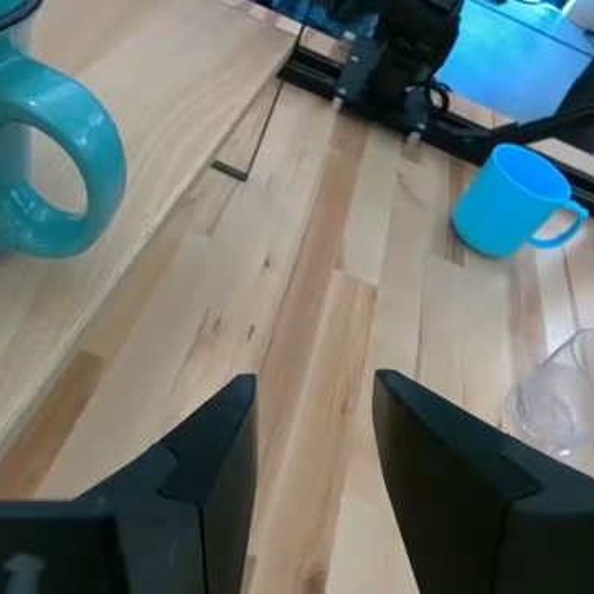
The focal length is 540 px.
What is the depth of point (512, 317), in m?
0.53
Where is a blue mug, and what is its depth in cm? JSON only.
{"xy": [517, 192], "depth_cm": 52.1}
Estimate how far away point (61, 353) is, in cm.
19.2
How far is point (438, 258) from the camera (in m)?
0.56
